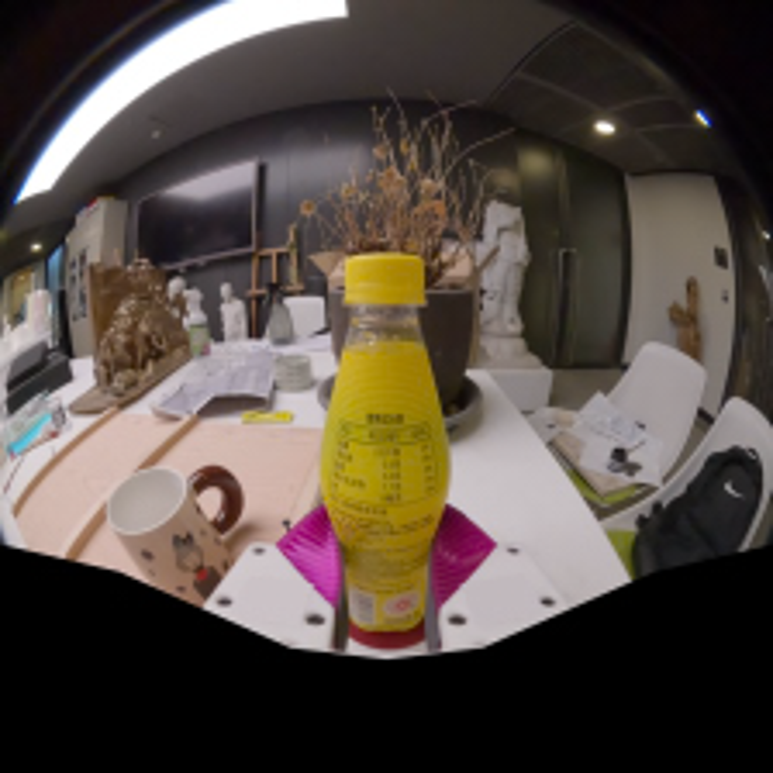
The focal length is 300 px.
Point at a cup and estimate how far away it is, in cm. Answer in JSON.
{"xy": [157, 512], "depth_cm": 19.2}
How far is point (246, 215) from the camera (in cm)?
204.5
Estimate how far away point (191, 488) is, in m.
0.19
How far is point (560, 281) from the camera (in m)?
2.62
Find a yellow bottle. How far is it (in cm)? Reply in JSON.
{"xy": [384, 446], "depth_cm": 9.8}
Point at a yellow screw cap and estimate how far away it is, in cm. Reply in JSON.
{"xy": [381, 277], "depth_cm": 9.8}
